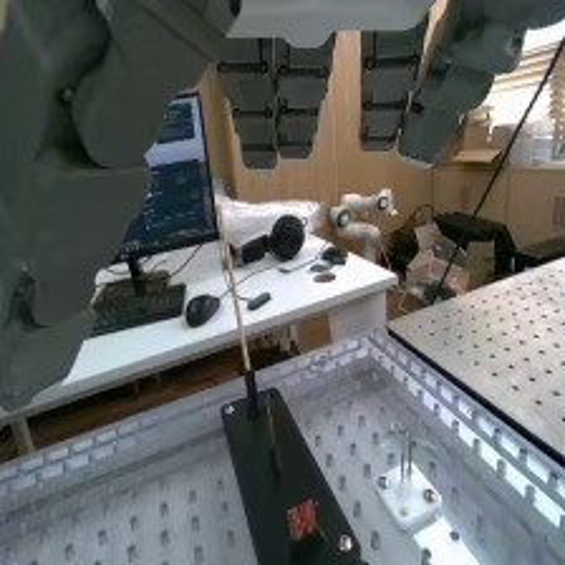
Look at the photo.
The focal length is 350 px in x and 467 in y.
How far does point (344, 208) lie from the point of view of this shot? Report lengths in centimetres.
270.5 cm

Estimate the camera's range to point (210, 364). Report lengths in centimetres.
202.9 cm

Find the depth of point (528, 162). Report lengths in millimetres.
2379 mm

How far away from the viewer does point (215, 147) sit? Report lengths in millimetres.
2588 mm

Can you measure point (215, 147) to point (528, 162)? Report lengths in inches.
87.6 in

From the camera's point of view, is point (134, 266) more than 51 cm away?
Yes

